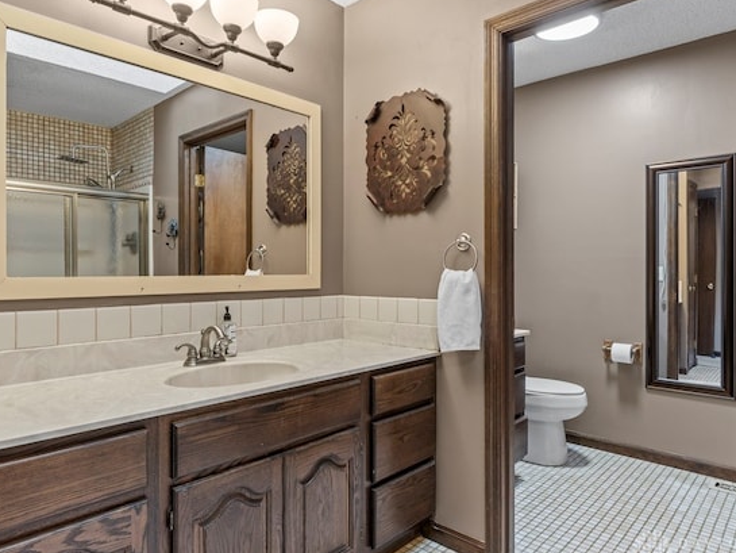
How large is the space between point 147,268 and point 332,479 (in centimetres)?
100

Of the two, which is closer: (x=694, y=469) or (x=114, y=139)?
(x=114, y=139)

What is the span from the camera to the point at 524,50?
9.72ft

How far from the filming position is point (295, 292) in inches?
90.0

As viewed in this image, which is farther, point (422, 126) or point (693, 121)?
point (693, 121)

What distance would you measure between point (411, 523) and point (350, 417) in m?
0.61

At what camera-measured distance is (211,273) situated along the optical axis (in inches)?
77.3

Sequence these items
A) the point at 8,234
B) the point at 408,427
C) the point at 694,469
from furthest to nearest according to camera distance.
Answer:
the point at 694,469, the point at 408,427, the point at 8,234

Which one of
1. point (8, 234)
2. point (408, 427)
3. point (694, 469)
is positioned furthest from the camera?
point (694, 469)

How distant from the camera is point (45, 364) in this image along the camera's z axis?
1493mm

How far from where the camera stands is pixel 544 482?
2713mm

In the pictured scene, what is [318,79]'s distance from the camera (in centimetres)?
236

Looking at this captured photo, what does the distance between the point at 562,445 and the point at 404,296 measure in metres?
1.51

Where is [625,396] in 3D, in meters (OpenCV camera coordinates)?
(1.60, 0.75, 3.11)

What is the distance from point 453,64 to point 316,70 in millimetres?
670

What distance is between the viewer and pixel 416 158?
218 cm

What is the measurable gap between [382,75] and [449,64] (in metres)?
0.36

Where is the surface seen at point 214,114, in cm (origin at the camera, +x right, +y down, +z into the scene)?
(-63, -66, 197)

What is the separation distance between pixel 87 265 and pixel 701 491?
3.07 metres

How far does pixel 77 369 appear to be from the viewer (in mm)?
1554

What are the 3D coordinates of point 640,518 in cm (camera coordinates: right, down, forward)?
(126, 112, 231)

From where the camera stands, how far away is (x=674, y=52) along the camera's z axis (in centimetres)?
293

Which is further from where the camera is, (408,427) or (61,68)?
(408,427)
